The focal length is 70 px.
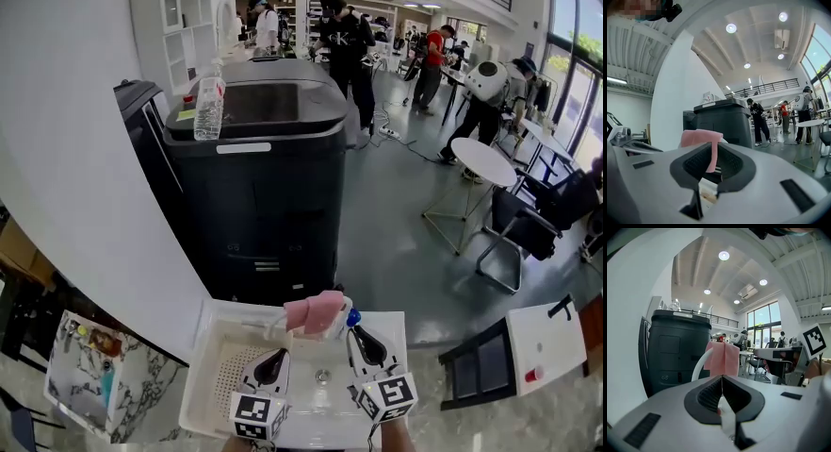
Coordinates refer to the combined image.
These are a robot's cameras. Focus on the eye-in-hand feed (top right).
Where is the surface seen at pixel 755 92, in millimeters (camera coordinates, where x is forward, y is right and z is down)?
(4942, 3037, -1540)

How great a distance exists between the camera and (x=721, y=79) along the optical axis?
233.67 inches

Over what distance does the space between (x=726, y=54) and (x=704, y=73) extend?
3115 millimetres

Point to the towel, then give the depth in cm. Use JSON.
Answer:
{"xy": [699, 137], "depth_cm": 16.7}

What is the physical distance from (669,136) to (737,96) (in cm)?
591.4

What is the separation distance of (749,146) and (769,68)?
6053 millimetres

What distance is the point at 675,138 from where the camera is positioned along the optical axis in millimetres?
436

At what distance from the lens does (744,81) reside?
5.28 m

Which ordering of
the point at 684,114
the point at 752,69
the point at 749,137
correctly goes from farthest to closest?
the point at 752,69, the point at 684,114, the point at 749,137

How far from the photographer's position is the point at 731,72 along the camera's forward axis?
521.0cm

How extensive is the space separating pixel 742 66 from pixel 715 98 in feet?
14.22

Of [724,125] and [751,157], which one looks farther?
[724,125]

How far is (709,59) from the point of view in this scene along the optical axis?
13.843 feet

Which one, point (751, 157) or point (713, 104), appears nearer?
point (751, 157)

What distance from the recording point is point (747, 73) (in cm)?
474.3

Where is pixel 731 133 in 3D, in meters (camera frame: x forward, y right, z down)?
(0.489, 0.093, 0.162)

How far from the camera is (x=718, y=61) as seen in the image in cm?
447.9

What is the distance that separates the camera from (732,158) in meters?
0.07
